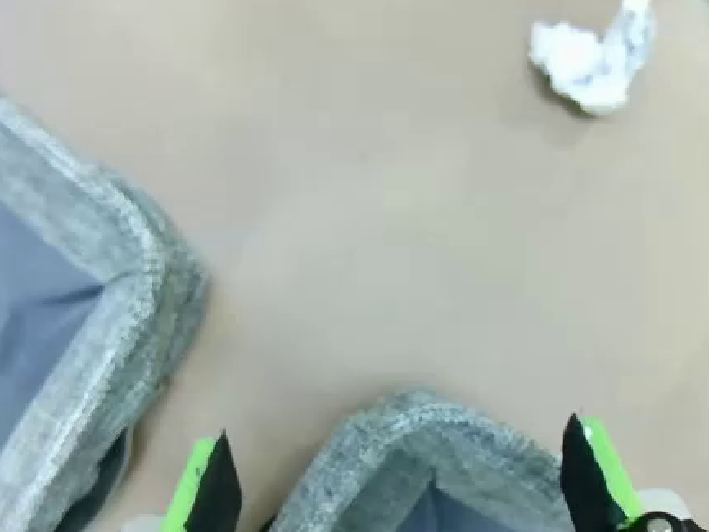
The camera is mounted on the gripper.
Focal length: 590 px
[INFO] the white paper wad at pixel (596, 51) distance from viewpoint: 26.1 centimeters
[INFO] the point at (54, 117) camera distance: 25.3 centimeters
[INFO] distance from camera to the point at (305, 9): 27.3 centimeters
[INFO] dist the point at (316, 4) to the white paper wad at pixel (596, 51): 13.8 centimeters
